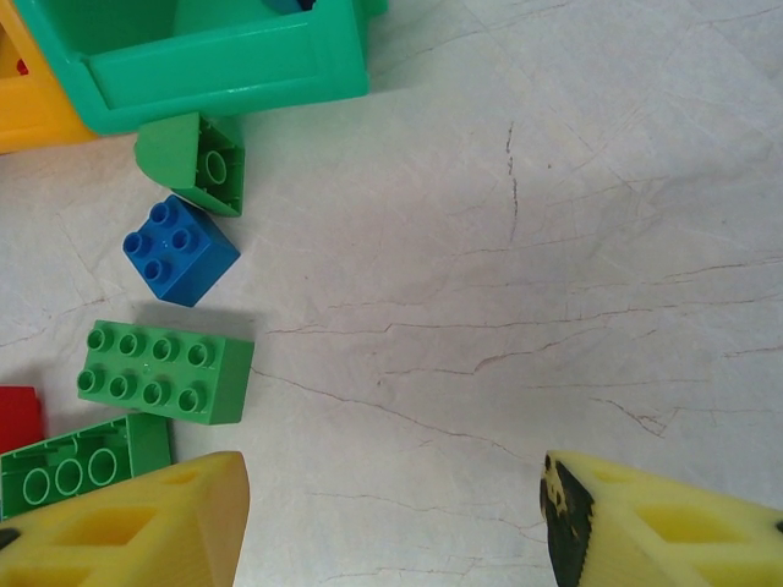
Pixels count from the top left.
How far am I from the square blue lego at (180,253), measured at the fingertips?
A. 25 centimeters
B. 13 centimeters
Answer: B
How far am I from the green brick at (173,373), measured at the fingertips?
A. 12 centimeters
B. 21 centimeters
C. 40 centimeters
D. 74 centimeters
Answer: A
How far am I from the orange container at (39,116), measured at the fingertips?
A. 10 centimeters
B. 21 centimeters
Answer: B
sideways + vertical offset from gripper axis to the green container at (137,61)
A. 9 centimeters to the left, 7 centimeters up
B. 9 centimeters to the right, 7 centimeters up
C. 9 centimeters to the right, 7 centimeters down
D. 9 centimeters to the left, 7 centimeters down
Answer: A
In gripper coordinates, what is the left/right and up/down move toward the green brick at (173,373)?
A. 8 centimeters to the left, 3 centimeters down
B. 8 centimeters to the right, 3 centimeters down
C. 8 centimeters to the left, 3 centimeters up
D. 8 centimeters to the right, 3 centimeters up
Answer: A
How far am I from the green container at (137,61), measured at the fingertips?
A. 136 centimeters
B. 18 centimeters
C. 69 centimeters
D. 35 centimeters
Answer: B
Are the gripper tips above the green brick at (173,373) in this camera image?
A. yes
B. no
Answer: B
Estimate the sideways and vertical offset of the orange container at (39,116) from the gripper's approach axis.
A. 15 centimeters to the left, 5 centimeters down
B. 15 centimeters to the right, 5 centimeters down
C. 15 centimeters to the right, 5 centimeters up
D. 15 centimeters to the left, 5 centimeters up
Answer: D
